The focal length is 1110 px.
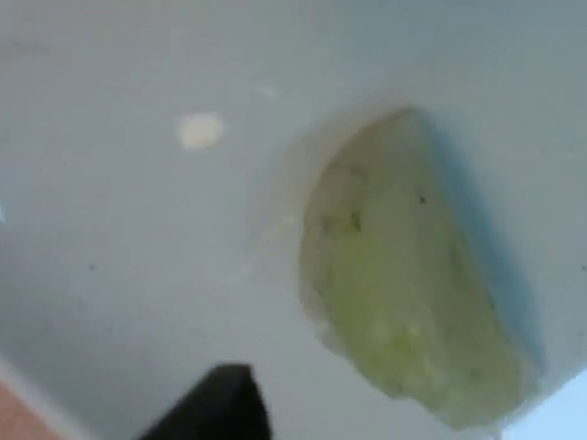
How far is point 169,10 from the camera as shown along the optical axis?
0.170 m

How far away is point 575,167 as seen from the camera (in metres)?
0.183

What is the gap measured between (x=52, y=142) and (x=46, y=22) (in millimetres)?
19

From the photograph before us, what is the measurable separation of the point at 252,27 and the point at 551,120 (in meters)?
0.050

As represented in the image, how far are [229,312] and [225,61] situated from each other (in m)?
0.044

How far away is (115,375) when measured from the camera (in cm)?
19.4

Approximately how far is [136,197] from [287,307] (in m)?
0.031

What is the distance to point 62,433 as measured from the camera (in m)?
0.211

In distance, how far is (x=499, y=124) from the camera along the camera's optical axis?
17.9 cm

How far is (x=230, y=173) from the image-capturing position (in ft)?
0.600

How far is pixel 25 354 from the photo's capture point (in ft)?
0.607

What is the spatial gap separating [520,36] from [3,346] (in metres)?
0.093

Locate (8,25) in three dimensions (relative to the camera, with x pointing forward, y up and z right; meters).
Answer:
(0.169, 0.028, -0.040)

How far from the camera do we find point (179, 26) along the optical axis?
0.172m

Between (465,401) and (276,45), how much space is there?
0.211 feet

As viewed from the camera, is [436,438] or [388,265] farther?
[436,438]

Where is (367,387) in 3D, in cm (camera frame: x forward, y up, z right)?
(20.0, -3.0, 1.3)

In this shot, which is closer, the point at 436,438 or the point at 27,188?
the point at 27,188

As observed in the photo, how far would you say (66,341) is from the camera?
189 mm

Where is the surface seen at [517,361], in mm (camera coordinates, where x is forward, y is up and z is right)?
(189, -24, 38)

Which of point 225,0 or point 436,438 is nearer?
point 225,0
